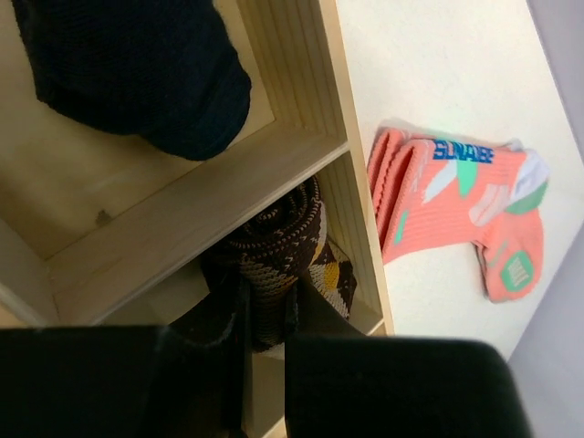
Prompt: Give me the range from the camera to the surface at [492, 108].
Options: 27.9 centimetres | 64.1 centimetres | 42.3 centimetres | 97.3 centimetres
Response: 27.9 centimetres

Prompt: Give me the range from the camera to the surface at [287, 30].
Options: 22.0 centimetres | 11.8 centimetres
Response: 11.8 centimetres

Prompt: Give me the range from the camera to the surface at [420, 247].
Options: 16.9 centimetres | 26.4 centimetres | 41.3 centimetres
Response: 26.4 centimetres

